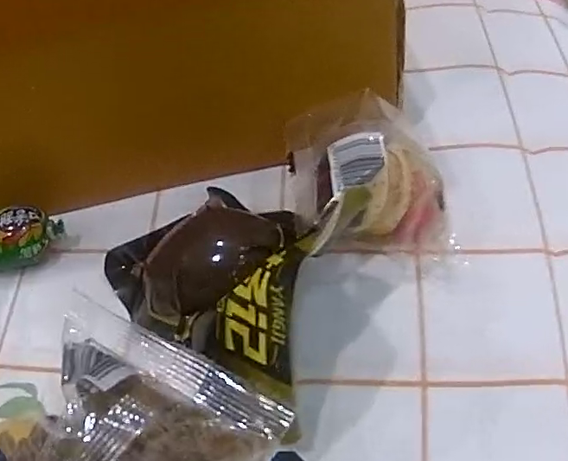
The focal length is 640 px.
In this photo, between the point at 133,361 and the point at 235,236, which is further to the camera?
the point at 235,236

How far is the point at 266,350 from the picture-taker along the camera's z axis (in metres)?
0.151

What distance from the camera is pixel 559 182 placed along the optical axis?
23.6 cm

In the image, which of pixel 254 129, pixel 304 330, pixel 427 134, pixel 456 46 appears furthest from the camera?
pixel 456 46

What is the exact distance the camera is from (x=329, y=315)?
209 mm

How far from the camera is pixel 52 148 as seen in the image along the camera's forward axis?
21.7cm

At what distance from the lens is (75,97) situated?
203mm

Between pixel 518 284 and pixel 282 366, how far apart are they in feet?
0.340

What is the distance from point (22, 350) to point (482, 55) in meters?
0.233

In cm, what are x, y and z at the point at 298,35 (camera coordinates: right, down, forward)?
(0.7, -6.3, 20.5)

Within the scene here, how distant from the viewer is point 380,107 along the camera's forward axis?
0.206 meters

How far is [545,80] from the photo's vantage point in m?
0.272

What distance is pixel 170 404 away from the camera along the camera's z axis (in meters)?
0.135

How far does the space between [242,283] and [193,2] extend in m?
0.087

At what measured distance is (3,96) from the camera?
19.5cm

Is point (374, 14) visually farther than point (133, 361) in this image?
Yes

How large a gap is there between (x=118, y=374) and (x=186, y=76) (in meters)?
0.109

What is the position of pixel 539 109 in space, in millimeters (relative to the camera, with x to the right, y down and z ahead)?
(111, -53, 261)

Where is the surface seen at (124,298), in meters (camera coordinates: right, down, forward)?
(-0.054, 0.023, 0.214)

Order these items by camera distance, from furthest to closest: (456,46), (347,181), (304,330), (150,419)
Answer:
(456,46), (304,330), (347,181), (150,419)

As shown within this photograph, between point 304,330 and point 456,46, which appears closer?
point 304,330

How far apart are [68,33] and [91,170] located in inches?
2.39

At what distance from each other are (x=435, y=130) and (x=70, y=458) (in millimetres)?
189
